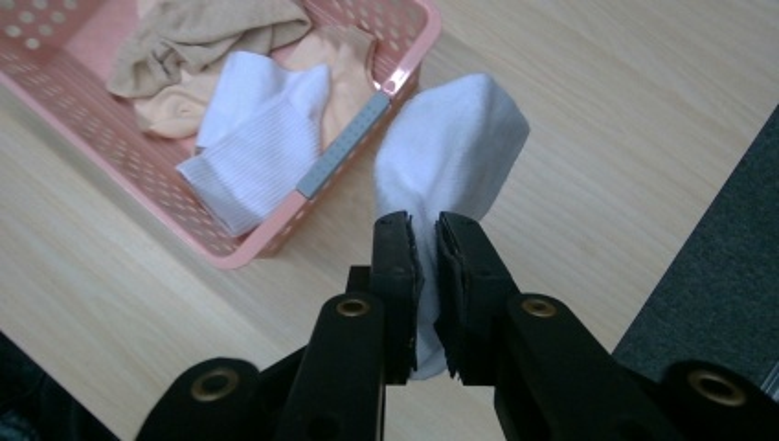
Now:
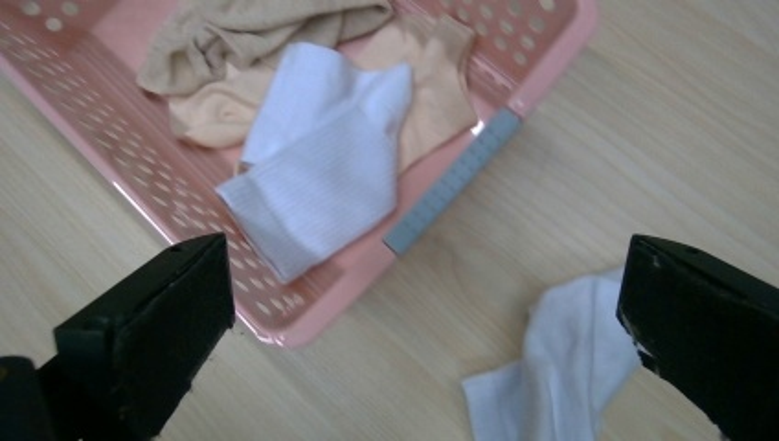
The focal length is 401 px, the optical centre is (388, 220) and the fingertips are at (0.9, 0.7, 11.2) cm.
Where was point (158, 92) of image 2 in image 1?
[125, 96]
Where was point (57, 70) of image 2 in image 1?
[40, 80]
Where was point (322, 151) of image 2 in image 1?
[259, 134]
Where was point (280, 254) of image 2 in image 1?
[230, 215]
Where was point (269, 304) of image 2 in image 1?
[220, 246]
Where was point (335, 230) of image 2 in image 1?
[273, 196]
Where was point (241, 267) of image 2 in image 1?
[199, 222]
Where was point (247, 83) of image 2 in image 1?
[198, 85]
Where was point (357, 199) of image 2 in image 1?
[289, 170]
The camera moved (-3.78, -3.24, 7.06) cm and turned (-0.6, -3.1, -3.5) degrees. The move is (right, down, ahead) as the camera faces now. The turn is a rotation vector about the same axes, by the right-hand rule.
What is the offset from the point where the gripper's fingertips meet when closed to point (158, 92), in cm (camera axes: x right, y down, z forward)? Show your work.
In image 1: (125, 96)
Lens distortion: small, but the point shifts too little to triangulate reliably
Depth ≈ 26.6 cm
Right of the camera = (x - centre x) * depth / focal length = (158 - 388) * 26.6 / 401 = -15.3 cm
Down from the camera = (y - centre y) * depth / focal length = (92 - 220) * 26.6 / 401 = -8.5 cm
From the fingertips = (right, down, depth) - fingertips = (-15.3, -8.5, 26.6) - (0.9, 0.7, 11.2) = (-16.2, -9.2, 15.4) cm
If I closed now, would that point be between the fingertips? no
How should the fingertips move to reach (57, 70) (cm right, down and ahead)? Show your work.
In image 1: (40, 80)
Lens distortion: small
Corrected for the turn = (40, 80) rotated by (0.6, 3.1, 3.5) degrees = (84, 62)
Shift in x = 84 - 57 = 27 px
Pixels from centre = 84 - 388 = -304 px
Depth = (focal length * move right - pixels from centre * move ahead) / shift = (401 * (-3.78) - (-304) * 7.06) / 27 = (-1515.78 - (-2146.24)) / 27 = 630.46 / 27 = 23.4 cm
Right of the camera ≈ -19.5 cm
Down from the camera ≈ -8.8 cm
From the fingertips = (right, down, depth) - fingertips = (-19.5, -8.8, 23.4) - (0.9, 0.7, 11.2) = (-20.4, -9.5, 12.2) cm
If I closed now, would that point be between the fingertips? no
